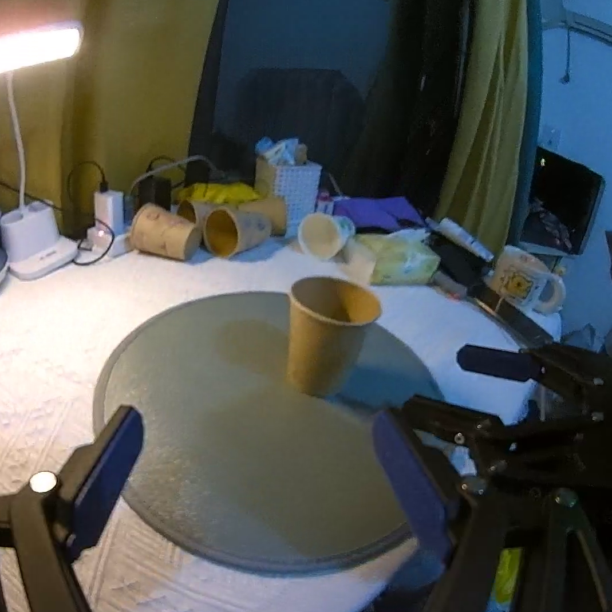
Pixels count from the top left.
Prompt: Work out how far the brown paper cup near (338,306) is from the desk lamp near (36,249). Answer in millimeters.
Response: 411mm

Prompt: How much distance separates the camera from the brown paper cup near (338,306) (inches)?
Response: 11.7in

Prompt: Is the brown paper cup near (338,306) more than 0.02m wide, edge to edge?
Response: yes

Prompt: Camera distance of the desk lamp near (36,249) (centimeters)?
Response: 42.0cm

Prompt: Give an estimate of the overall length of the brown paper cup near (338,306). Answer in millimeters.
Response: 96mm

